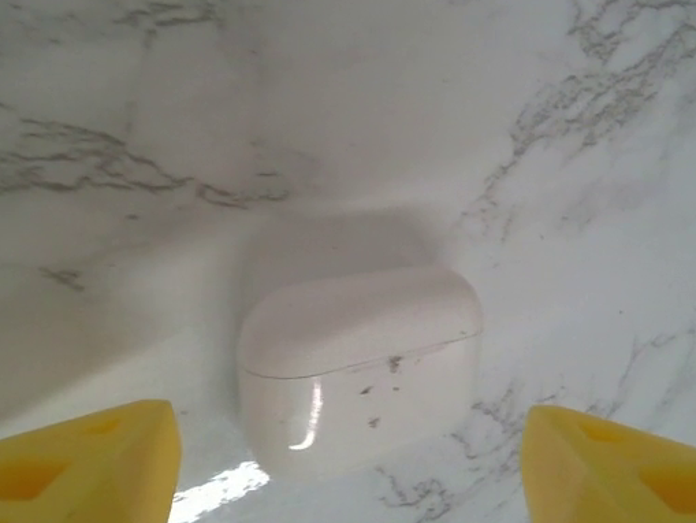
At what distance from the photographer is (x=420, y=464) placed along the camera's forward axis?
15.1 cm

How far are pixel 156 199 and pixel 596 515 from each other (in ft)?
0.29

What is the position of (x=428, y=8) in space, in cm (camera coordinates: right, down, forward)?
(1.9, -5.9, 12.5)

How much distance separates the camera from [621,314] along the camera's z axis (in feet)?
0.62

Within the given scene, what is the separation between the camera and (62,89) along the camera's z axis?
0.09 metres

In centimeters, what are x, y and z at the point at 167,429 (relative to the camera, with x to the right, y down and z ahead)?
(-3.0, 2.8, 8.8)

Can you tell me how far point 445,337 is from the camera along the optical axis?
0.12 metres

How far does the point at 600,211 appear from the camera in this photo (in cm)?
17.2

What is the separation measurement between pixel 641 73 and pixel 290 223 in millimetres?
130

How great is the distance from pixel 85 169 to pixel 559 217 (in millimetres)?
130

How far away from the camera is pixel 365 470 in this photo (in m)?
0.14

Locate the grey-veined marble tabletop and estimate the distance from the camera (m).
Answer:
(322, 103), 0.115 m

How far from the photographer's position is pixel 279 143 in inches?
4.41

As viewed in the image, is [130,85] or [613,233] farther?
[613,233]

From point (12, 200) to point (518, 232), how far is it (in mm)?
124

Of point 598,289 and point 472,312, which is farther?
point 598,289

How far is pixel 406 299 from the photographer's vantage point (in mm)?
114

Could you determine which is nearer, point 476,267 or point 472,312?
point 472,312
